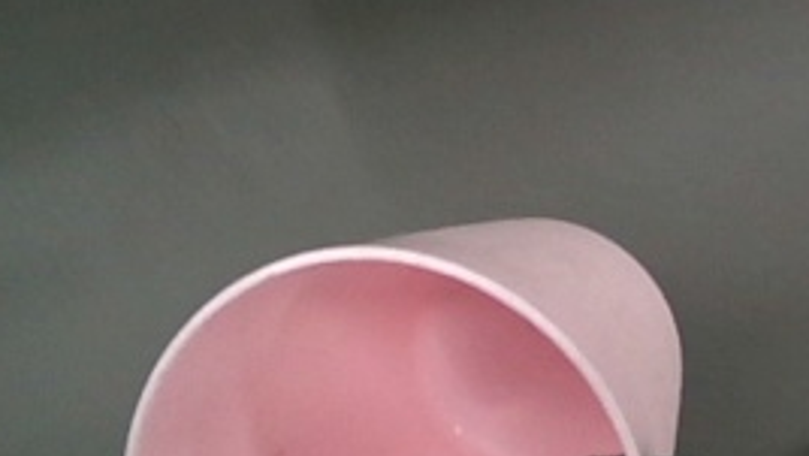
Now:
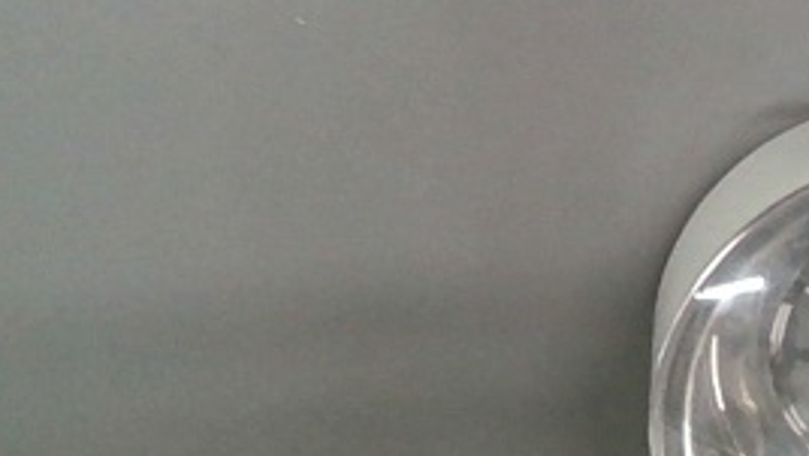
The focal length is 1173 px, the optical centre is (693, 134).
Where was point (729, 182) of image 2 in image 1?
out of view
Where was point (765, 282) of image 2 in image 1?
out of view
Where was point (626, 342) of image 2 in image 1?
out of view
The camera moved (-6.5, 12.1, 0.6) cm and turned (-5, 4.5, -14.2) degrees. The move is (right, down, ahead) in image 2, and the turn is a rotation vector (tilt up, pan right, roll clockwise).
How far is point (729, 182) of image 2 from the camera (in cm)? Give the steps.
Same point in image 1: out of view, so can't triangulate
Depth ≈ 55.4 cm
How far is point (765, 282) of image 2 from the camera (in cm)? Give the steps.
Same point in image 1: out of view, so can't triangulate
Depth ≈ 55.6 cm
